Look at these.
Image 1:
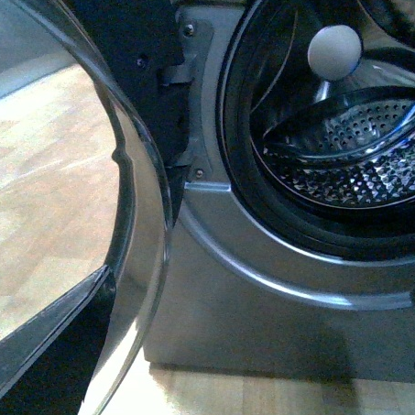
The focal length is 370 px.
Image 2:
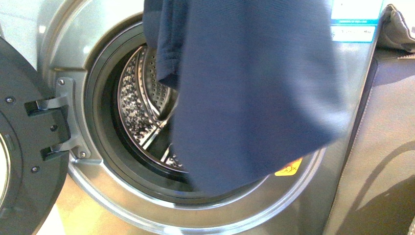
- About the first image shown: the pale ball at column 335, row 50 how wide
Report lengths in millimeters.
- 109 mm
